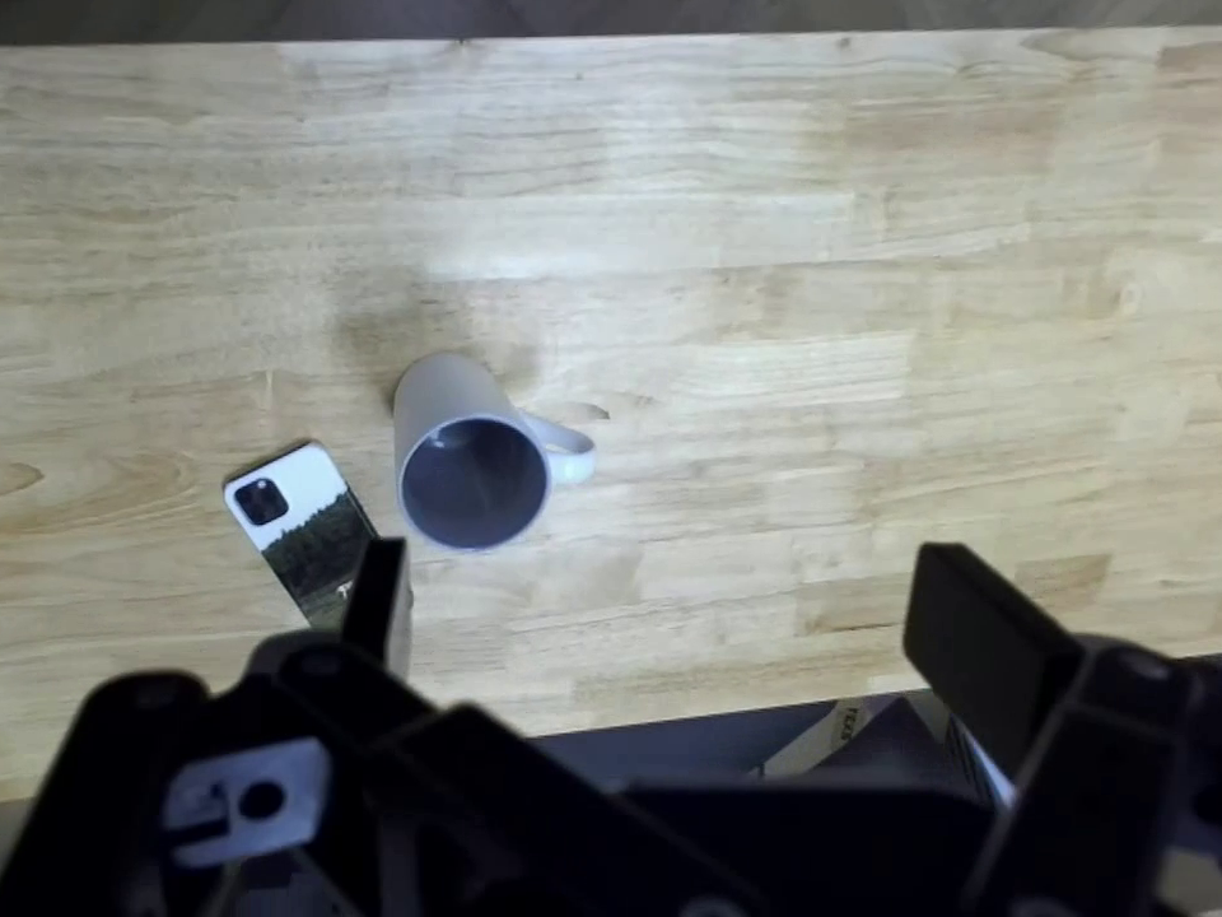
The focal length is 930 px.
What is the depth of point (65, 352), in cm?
56.4
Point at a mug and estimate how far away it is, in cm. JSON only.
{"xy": [449, 398], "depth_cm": 51.7}
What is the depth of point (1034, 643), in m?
0.13
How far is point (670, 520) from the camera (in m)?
0.68
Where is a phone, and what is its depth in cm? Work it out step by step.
Location: (307, 516)
Endpoints: (266, 561), (359, 503)
Apparent span = sqrt((359 - 266)**2 + (561 - 503)**2) = 110 px
Physical span ~ 7.5 cm
Depth = focal length * physical span / apparent span = 930 * 7.5 / 110 = 63.4 cm
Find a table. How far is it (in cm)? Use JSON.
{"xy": [816, 320], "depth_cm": 63.4}
